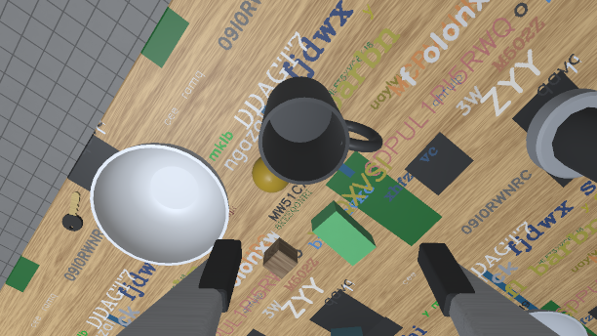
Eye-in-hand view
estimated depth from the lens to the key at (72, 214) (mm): 399
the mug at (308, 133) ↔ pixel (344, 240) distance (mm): 123
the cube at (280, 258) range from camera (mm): 398
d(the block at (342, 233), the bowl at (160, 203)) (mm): 200
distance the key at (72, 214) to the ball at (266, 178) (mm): 226
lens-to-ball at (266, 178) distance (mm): 349
